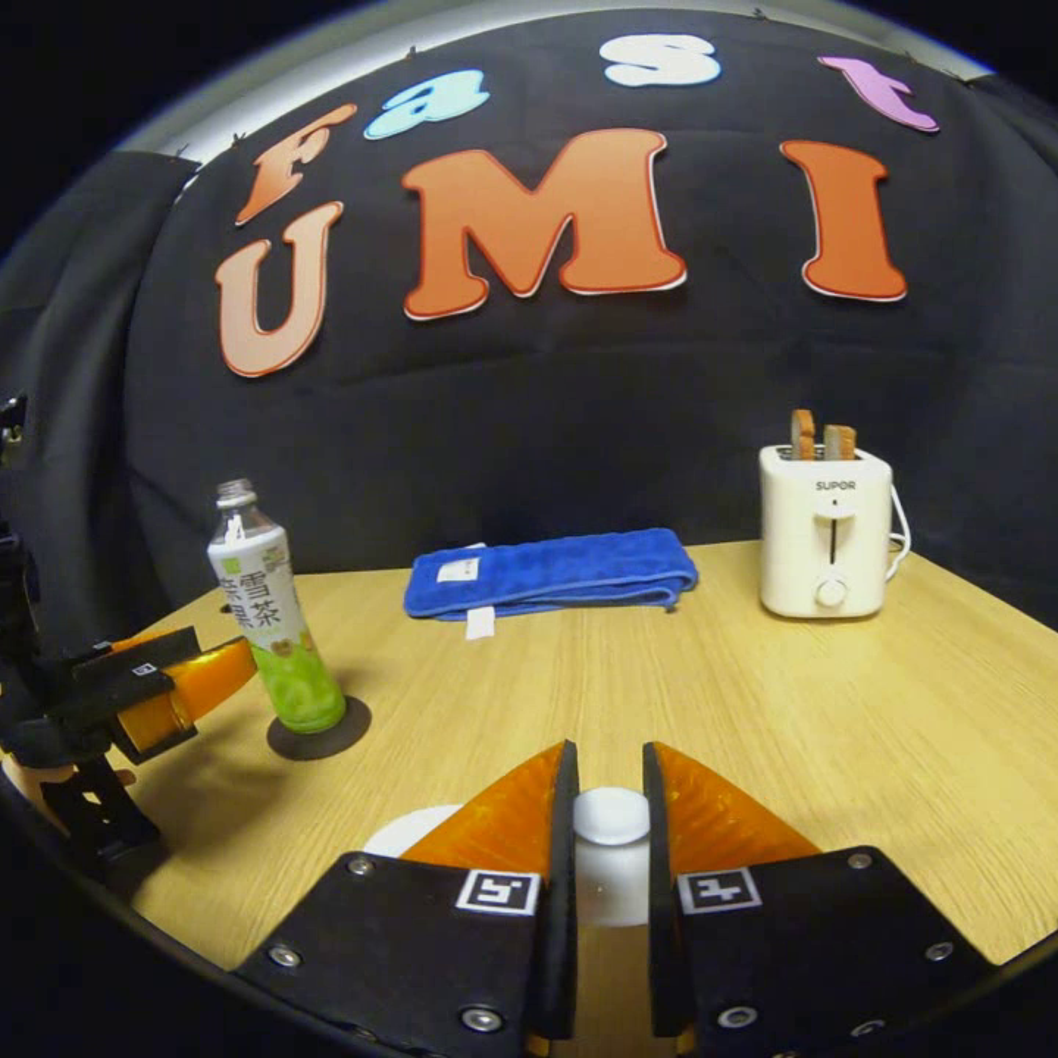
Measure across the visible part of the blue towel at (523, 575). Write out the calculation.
Physical size ≈ 38.6 cm
Edges: (410, 582), (694, 566)
Size in the image = √((694 − 410)² + (582 − 566)²) = 284 px
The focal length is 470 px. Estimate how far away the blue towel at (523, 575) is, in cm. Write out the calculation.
Distance from the camera = focal length × physical size ÷ size in the image = 470 × 38.6 ÷ 284 = 63.9 cm
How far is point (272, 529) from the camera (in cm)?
26.2
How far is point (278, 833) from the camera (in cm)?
18.3
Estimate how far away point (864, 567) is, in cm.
39.9
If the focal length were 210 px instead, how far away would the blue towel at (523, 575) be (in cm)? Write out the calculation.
Distance from the camera = focal length × physical size ÷ size in the image = 210 × 38.6 ÷ 284 = 28.5 cm
